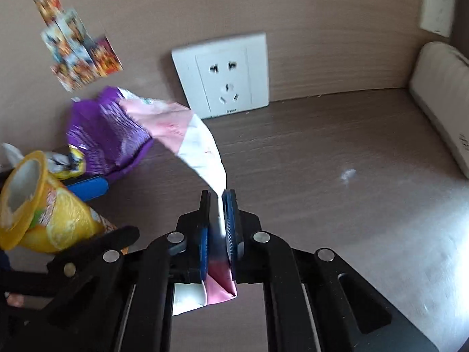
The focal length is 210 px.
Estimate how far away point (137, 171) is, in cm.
21.1
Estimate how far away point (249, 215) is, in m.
0.094
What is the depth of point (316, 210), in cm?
15.0
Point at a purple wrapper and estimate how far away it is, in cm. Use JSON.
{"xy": [113, 142], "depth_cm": 17.8}
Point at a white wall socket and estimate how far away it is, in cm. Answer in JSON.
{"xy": [223, 75], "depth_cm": 19.3}
